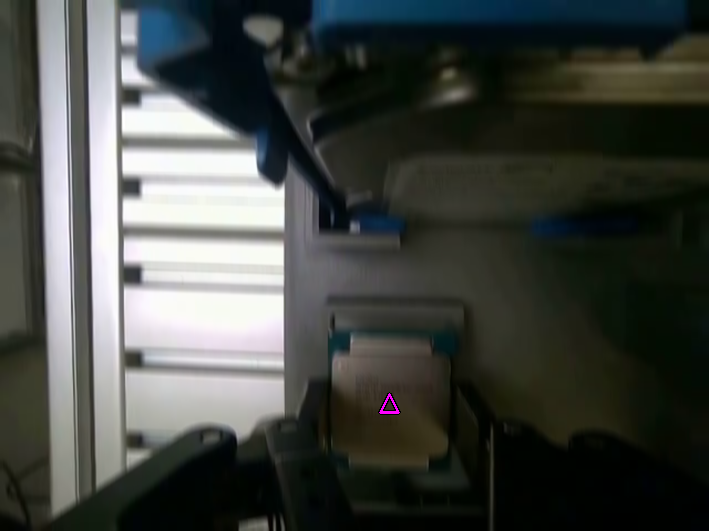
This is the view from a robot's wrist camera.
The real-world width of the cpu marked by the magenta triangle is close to 4 cm.
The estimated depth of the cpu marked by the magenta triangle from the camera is 14 cm.
